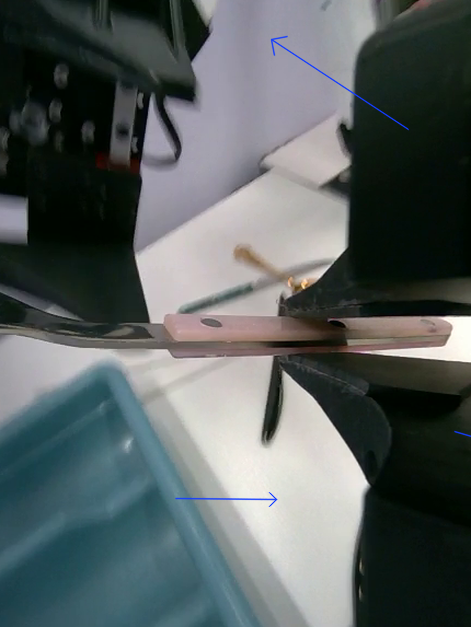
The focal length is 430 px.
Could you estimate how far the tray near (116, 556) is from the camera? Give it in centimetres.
39.0cm
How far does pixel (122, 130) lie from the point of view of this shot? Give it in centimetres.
19.2cm
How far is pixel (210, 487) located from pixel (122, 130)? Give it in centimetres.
35.5cm
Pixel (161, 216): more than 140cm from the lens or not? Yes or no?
no
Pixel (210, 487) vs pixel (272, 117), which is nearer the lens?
pixel (210, 487)
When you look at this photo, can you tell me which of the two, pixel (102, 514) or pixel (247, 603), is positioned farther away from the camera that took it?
pixel (102, 514)
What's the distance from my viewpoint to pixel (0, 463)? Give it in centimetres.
45.1cm
